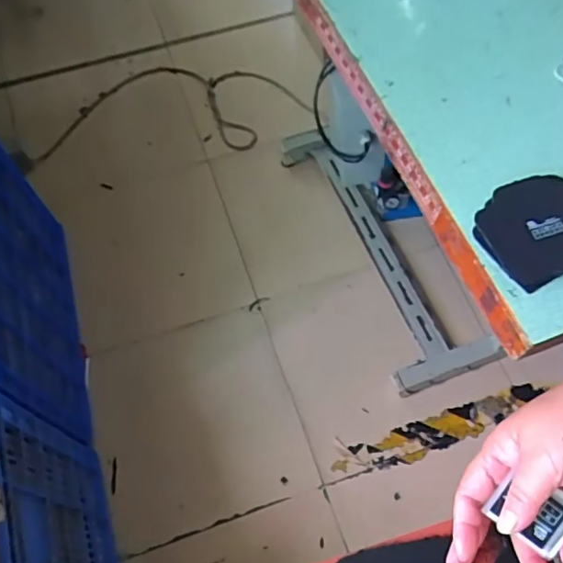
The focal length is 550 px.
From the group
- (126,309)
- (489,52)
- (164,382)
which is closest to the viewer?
(489,52)

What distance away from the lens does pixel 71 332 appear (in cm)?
147.1

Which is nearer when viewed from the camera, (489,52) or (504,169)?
(504,169)

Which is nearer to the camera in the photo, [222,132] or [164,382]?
[164,382]

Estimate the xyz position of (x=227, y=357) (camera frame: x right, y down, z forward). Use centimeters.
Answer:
(-12.5, 19.1, 134.9)

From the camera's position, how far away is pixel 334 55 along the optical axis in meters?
0.81

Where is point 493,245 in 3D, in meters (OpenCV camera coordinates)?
(0.224, -0.036, 0.568)

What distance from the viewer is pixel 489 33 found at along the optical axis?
767mm

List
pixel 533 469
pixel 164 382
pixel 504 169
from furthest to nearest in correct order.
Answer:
pixel 164 382 > pixel 504 169 > pixel 533 469

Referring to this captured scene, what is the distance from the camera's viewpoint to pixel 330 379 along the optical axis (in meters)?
1.30

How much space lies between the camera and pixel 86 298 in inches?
61.60

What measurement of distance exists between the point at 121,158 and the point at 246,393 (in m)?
0.92

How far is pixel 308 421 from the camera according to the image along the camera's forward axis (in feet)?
4.17

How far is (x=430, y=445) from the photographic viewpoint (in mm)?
1203

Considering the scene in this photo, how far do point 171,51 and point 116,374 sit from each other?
1.22 m

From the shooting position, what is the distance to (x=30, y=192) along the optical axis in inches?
60.94

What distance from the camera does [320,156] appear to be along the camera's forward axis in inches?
65.00

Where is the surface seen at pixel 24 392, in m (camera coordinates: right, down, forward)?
(-0.480, 0.220, 1.100)

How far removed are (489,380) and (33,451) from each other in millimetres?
975

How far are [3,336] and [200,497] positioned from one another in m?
0.51

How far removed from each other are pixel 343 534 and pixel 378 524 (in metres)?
0.08

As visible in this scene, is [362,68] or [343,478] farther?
[343,478]

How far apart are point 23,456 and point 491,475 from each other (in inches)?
36.04
